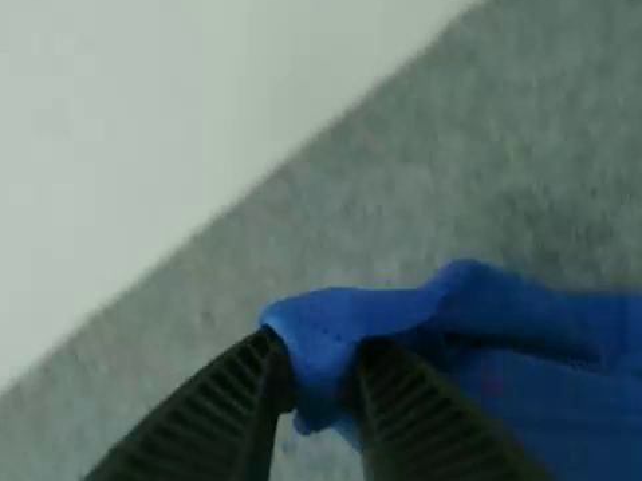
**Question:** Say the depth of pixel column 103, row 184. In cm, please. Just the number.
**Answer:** 48

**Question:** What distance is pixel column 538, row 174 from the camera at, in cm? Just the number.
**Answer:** 41

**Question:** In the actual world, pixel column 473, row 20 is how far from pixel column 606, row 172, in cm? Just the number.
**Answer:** 20

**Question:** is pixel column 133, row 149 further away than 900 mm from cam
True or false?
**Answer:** false

